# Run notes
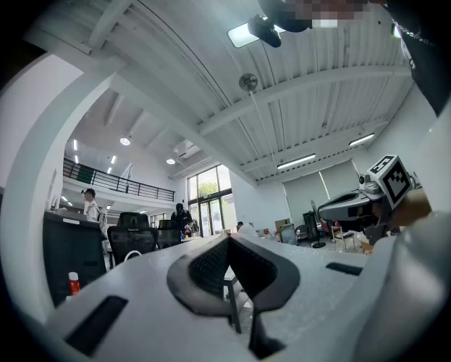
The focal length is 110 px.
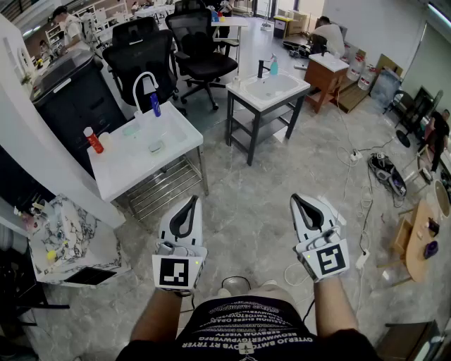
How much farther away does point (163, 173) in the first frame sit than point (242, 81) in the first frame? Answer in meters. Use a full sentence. Relative to point (242, 81) in the first frame, point (163, 173) in the first frame is further back by 6.67 m.
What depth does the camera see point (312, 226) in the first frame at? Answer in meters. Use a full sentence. Measured from the camera, point (312, 226) in the first frame is 3.16 m away.
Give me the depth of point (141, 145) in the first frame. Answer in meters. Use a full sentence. The range from the camera to point (141, 145) in the first frame is 6.25 m.
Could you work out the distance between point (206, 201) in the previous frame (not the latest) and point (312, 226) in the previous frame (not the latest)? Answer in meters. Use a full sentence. Measured in 3D, the distance from point (206, 201) in the previous frame (not the latest) to point (312, 226) in the previous frame (not the latest) is 5.63 m.
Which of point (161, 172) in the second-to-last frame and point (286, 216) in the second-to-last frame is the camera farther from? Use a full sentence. Of point (161, 172) in the second-to-last frame and point (286, 216) in the second-to-last frame, the one farther from the camera is point (161, 172) in the second-to-last frame.
